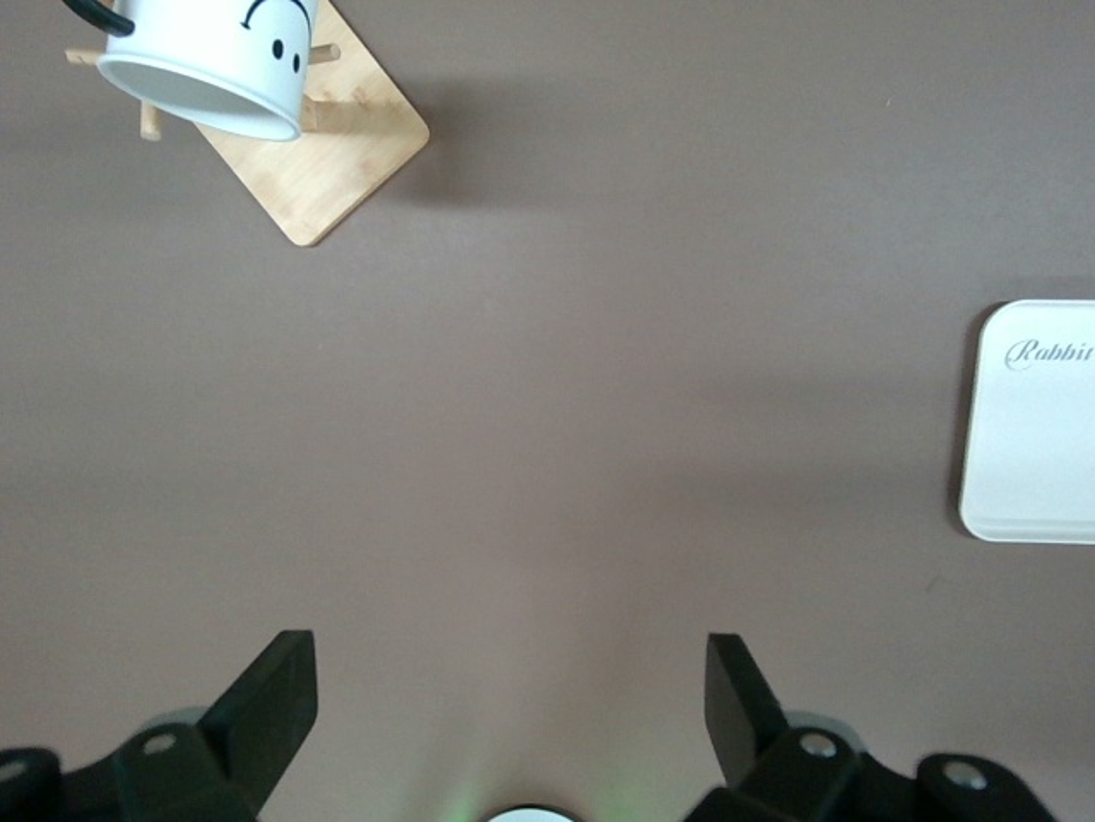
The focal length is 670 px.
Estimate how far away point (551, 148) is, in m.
0.58
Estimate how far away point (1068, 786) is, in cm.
65.8
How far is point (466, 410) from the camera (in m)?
0.63
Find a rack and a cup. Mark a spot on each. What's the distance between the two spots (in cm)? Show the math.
Rack: at (334, 163), depth ≈ 58.5 cm
Cup: at (214, 59), depth ≈ 30.8 cm
Difference in the image plane ≈ 6.7 cm
Depth difference = 58.5 - 30.8 = 27.7 cm
Straight-line distance = √(difference in the image plane² + depth difference²) = √(6.7² + 27.7²) = 28.5 cm
